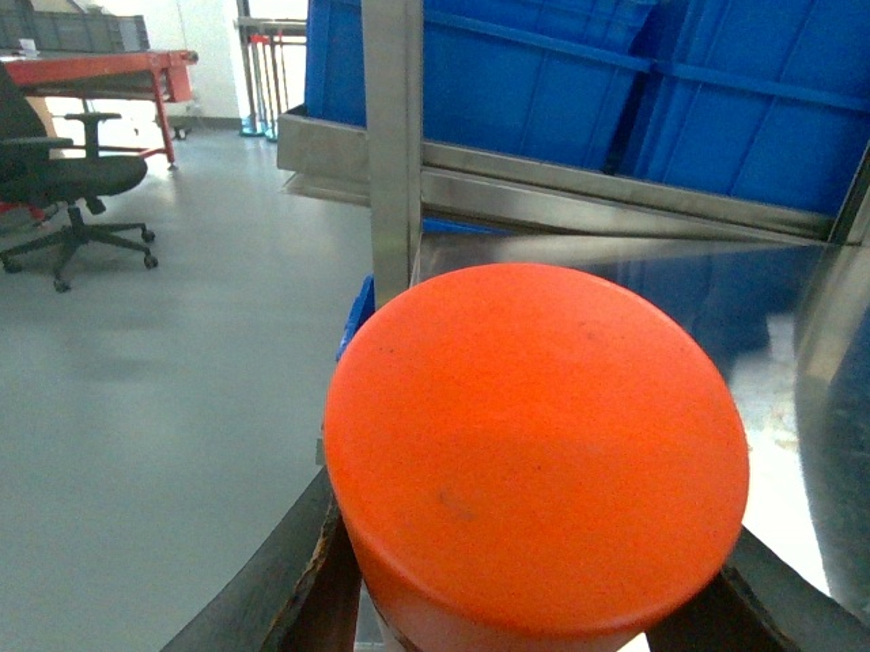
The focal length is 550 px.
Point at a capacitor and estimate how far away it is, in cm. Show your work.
Position in the image: (537, 455)
Edges: (326, 457), (748, 457)
Span in the image = 748 - 326 = 422 px
Real span ≈ 4.8 cm
Depth = focal length · real span / span in the image = 550 · 4.8 / 422 = 6.3 cm
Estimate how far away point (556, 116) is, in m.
0.78
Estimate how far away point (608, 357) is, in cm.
6.4
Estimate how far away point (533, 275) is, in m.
0.07
